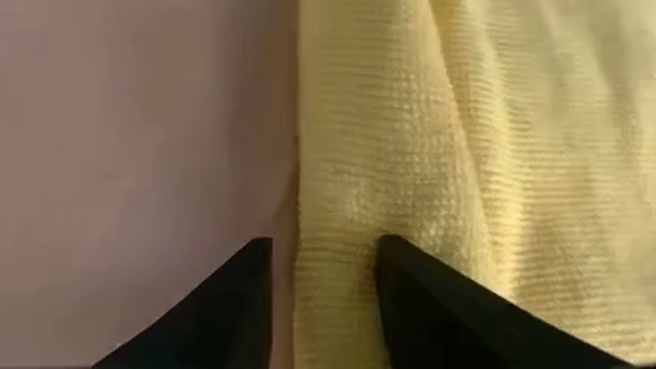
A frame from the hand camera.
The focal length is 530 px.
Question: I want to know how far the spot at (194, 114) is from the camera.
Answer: About 11.8 centimetres

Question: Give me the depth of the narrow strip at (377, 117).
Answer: About 12.3 centimetres

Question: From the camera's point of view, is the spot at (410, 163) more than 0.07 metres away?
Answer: Yep

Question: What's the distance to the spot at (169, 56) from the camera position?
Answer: About 11.9 centimetres

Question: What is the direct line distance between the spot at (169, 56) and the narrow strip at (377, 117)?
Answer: About 5.0 centimetres

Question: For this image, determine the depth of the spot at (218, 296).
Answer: About 7.6 centimetres

